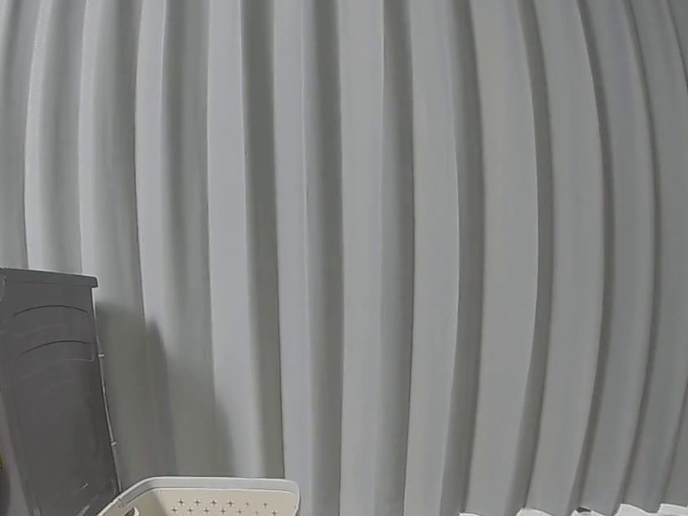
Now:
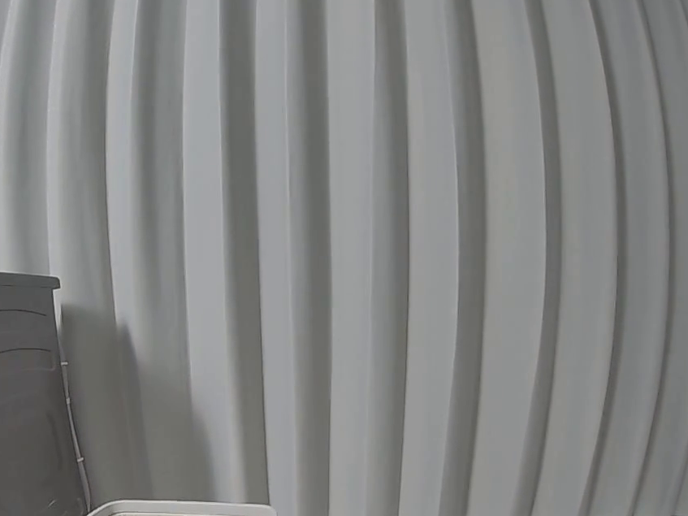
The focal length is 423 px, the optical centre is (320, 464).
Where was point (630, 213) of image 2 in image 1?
[618, 219]
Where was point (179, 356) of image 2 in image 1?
[204, 350]
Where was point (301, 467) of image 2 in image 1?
[316, 452]
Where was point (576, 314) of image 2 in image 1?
[566, 313]
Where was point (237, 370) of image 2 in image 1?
[258, 363]
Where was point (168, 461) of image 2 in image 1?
[193, 446]
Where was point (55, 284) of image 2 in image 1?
[93, 283]
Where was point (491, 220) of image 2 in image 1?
[489, 228]
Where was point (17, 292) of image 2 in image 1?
[62, 289]
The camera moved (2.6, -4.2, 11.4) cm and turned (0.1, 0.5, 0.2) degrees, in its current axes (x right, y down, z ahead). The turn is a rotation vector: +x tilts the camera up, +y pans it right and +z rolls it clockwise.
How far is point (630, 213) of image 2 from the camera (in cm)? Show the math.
Same point in image 1: (618, 219)
Lens distortion: too large to triangulate
Estimated depth ≈ 94.7 cm
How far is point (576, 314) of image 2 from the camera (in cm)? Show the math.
Same point in image 1: (566, 313)
Lens distortion: too large to triangulate
Estimated depth ≈ 105.2 cm
